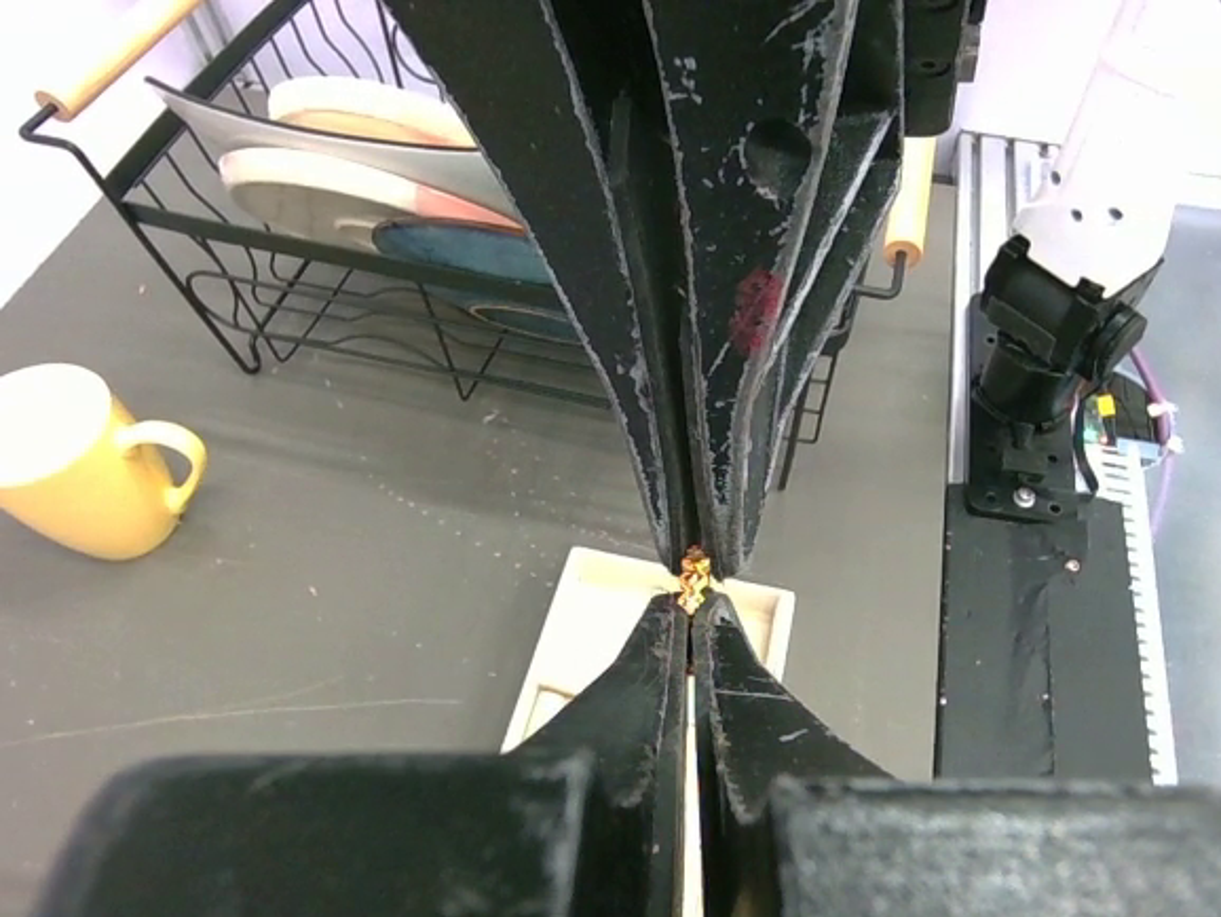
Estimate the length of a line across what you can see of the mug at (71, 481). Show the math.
True span: about 8.7 cm
Edges: (42, 533), (119, 399)
Span in the image = sqrt((119 - 42)^2 + (533 - 399)^2) = 155 px
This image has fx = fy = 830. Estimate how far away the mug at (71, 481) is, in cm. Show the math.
Distance = focal length * true span / span in the image = 830 * 8.7 / 155 = 46.6 cm
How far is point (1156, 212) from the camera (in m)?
0.397
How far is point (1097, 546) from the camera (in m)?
0.520
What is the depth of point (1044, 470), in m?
0.541
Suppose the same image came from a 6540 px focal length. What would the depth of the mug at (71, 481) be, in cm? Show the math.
Distance = focal length * true span / span in the image = 6540 * 8.7 / 155 = 367.1 cm
